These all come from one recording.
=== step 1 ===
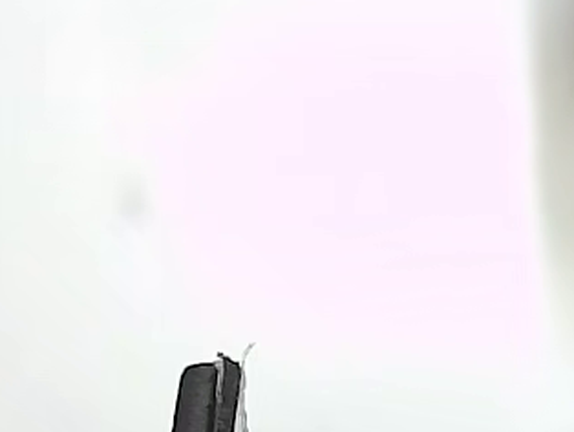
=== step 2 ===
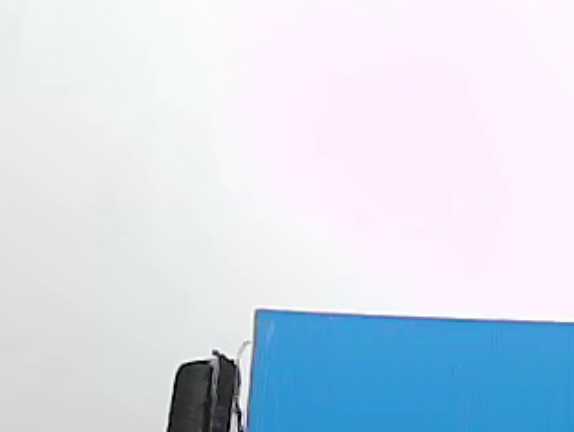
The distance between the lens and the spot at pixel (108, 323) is 13.2 in.
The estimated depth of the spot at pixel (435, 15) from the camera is 15.0 in.
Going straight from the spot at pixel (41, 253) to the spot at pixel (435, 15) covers 5.5 in.
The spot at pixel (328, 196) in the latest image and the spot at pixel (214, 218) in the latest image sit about 1.3 in from each other.
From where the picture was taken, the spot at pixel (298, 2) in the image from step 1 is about 21.7 in away.
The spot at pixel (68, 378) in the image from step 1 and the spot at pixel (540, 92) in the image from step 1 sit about 8.9 in from each other.
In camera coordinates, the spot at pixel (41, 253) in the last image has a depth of 13.5 in.
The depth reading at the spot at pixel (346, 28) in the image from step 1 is 21.4 in.
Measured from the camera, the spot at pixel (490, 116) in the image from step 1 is 20.3 in away.
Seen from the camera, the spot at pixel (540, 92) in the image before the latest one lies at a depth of 20.5 in.
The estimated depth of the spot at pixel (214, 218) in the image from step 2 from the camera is 13.7 in.
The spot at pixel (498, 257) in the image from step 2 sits 13.7 in from the camera.
